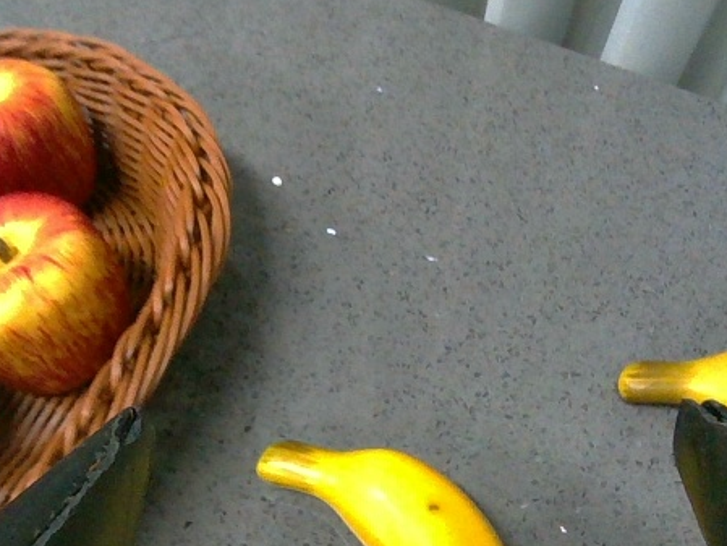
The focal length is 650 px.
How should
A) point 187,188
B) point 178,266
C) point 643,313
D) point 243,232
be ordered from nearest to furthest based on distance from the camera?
point 178,266 → point 187,188 → point 643,313 → point 243,232

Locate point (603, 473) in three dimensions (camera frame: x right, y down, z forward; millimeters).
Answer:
(94, 79, 255)

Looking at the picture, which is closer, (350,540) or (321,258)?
(350,540)

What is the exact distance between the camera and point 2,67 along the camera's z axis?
0.27 meters

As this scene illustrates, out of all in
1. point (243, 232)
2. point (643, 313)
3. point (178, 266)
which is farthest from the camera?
point (243, 232)

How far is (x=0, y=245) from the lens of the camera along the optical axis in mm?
224

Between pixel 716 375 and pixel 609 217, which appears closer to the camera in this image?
pixel 716 375

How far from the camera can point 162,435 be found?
0.26 m

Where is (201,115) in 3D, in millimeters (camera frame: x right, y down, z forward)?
(-70, -68, 277)

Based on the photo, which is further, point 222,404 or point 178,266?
point 222,404

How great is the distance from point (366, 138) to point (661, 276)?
17.2cm

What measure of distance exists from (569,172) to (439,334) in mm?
130

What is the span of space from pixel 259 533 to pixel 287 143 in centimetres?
21.4

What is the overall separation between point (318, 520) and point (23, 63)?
22.9 centimetres

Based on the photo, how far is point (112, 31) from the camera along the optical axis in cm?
43.1

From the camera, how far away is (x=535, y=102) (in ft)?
1.28

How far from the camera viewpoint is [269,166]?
1.169ft

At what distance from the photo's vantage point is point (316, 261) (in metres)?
0.32

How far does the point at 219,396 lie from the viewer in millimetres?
274

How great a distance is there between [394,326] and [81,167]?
0.16 metres

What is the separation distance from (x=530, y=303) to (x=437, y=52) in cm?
19.8

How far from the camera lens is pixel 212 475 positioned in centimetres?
25.3

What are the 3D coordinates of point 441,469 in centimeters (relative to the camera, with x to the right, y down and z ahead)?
(3.1, 7.8, 25.6)
